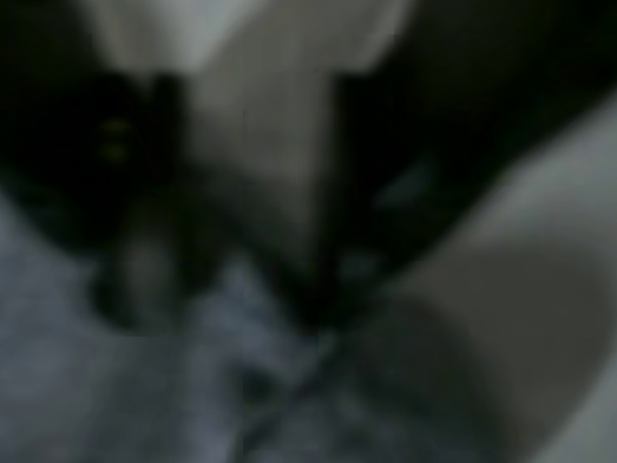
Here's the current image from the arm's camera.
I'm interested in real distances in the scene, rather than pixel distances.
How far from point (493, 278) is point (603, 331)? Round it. 2 centimeters.
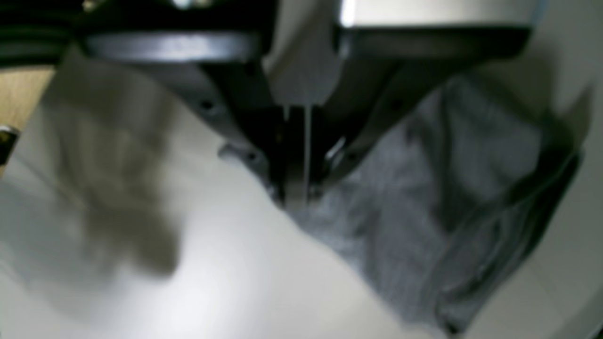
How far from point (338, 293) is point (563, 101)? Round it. 26 centimeters.
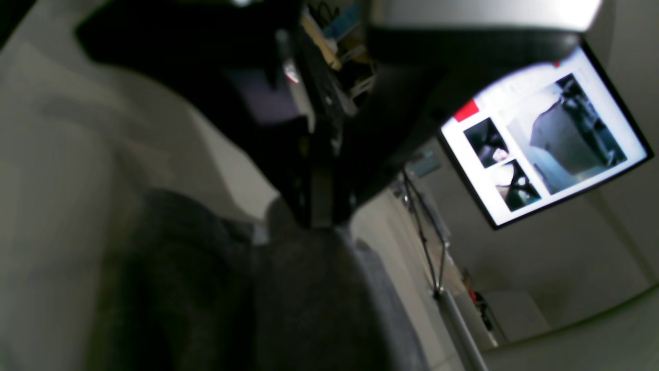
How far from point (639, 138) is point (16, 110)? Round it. 93 centimeters.
